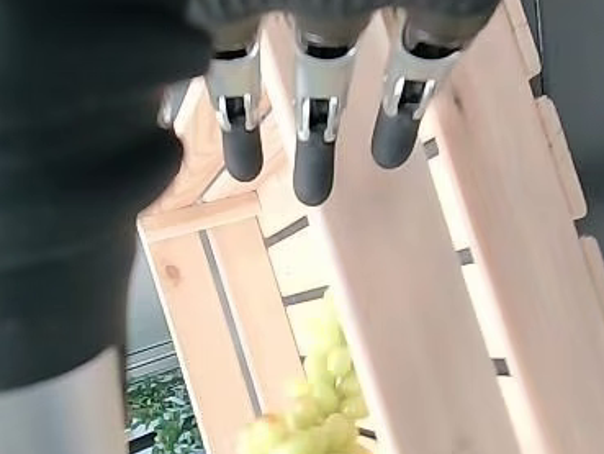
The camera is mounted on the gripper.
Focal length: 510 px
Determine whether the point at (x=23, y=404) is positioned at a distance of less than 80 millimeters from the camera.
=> yes
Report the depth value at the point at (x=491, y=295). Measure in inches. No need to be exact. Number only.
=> 8
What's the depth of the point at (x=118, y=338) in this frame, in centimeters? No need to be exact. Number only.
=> 7
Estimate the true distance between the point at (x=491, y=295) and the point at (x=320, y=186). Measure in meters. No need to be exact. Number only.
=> 0.09
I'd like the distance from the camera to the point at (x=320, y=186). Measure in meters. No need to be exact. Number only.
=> 0.18
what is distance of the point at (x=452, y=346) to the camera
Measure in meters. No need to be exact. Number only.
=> 0.19
